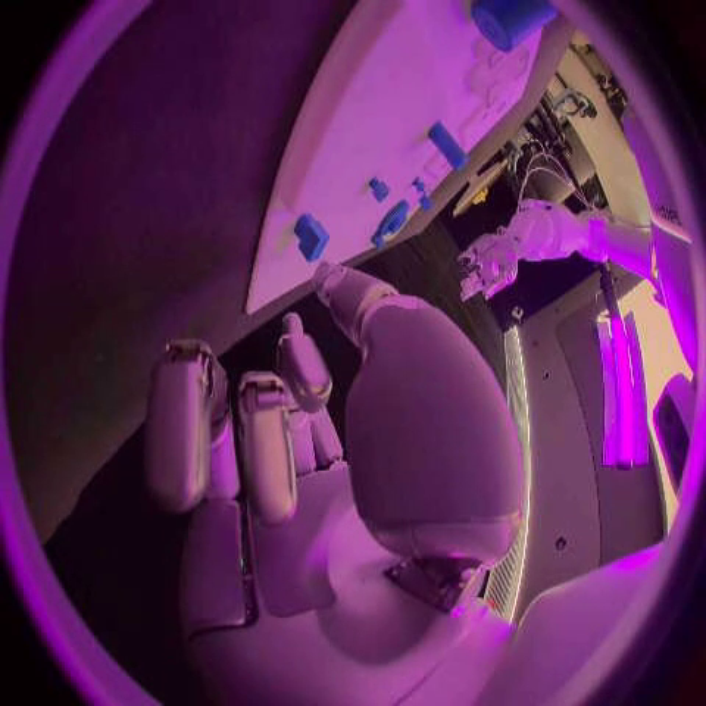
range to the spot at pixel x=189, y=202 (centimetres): 7
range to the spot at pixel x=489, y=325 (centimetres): 197
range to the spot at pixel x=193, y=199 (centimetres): 7
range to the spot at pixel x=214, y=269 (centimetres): 12
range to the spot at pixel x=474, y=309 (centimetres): 178
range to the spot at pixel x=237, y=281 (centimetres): 15
